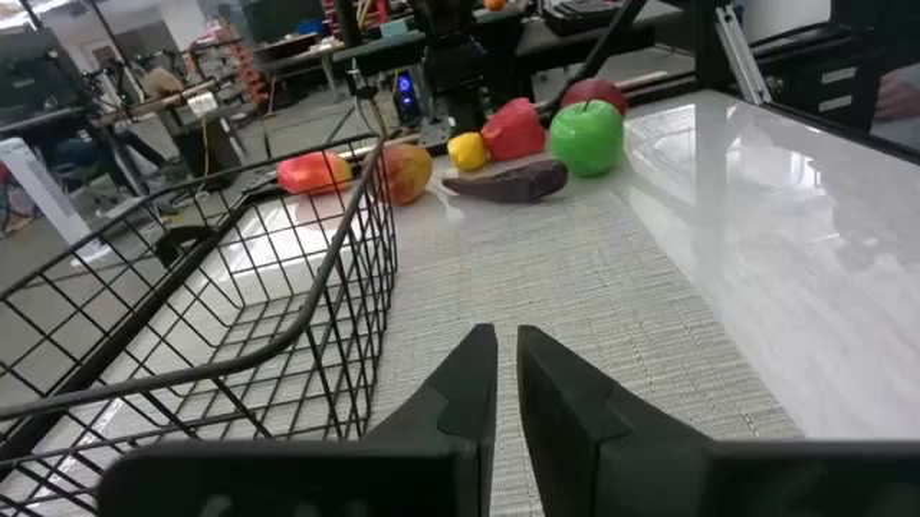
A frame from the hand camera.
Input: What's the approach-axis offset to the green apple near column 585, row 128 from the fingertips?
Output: approximately 38.1 cm
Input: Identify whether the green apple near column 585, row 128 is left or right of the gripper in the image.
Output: right
